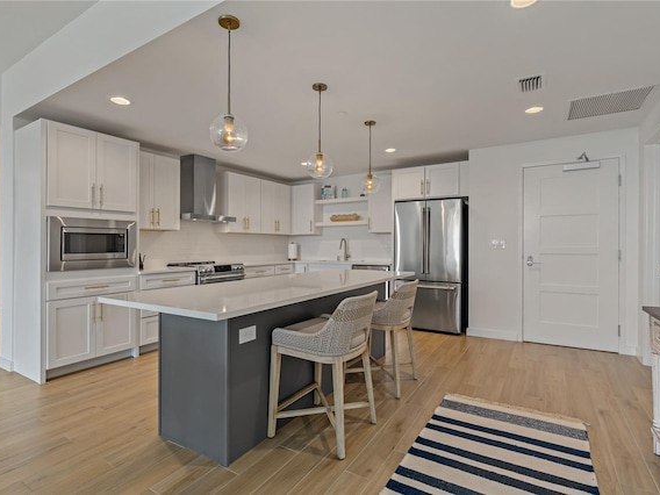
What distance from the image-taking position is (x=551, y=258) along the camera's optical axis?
13.7 feet

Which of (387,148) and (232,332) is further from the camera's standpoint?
(387,148)

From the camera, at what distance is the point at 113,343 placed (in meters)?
3.69

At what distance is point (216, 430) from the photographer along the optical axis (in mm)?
1994

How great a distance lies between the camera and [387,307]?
9.27 feet

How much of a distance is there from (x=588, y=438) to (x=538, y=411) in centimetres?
37

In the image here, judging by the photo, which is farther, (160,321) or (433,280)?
(433,280)

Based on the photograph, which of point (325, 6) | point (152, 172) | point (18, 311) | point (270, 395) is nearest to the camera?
point (325, 6)

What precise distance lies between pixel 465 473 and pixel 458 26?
2423 millimetres

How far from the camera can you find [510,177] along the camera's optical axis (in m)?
4.36

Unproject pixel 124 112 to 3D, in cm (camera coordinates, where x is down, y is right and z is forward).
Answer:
(-124, -187, 331)

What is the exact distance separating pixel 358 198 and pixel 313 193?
89cm

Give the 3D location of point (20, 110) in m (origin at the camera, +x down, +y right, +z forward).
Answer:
(-1.21, -2.74, 3.23)

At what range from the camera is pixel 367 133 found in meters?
3.89

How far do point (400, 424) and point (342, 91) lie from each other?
8.15ft

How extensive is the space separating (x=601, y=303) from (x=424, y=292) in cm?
197

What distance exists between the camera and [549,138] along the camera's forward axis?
4109mm

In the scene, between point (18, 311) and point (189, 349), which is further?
point (18, 311)

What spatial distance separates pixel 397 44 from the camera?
2171mm

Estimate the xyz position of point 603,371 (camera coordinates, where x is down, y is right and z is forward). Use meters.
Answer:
(1.16, 2.57, 3.29)

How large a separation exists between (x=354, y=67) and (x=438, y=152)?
2.65 metres

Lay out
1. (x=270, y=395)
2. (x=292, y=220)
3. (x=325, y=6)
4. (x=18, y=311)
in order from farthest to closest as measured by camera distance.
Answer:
(x=292, y=220)
(x=18, y=311)
(x=270, y=395)
(x=325, y=6)

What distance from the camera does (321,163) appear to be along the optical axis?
115 inches
